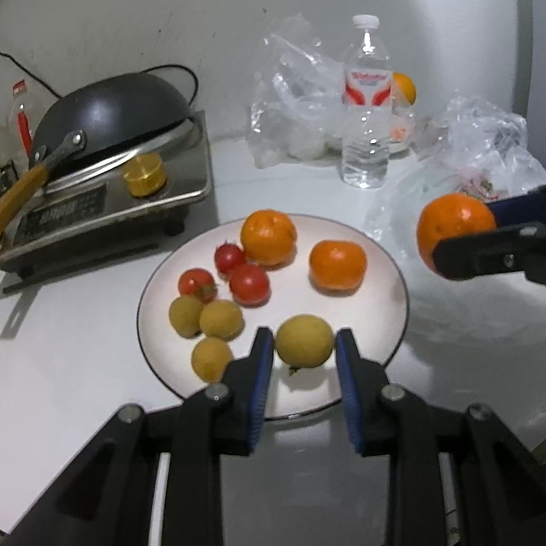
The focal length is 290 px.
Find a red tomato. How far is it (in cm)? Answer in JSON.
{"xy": [250, 282], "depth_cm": 19.3}
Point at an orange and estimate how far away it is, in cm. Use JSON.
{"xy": [268, 233], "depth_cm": 21.4}
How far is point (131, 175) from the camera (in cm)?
20.6
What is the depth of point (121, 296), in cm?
22.5
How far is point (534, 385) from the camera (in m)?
0.140
